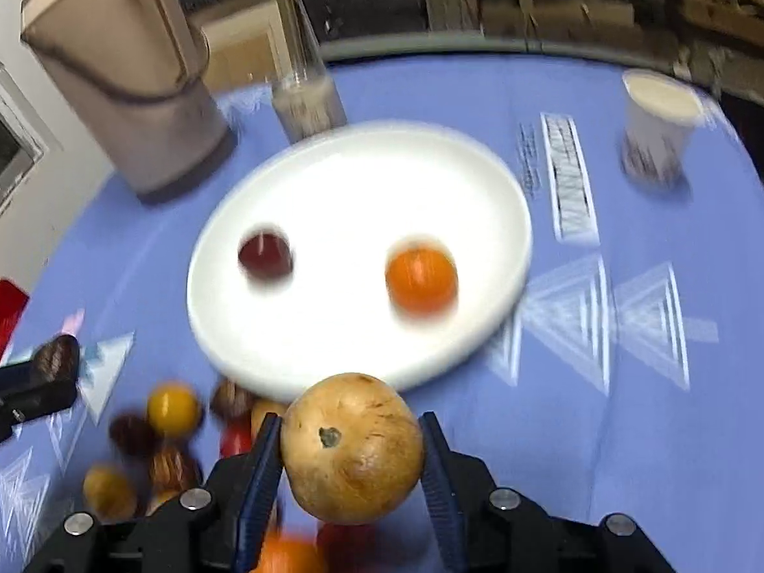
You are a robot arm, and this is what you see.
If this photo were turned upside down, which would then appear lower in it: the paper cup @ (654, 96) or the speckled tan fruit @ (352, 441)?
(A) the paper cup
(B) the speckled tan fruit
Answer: (A)
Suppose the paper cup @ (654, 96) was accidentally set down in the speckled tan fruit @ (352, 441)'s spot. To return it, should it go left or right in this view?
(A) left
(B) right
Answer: (B)
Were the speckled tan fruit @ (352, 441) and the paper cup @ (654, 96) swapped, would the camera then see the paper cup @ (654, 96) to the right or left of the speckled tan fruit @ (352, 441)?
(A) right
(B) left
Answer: (B)
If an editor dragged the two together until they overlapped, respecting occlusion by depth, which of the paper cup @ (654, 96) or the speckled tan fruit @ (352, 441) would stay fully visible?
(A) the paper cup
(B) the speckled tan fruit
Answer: (B)
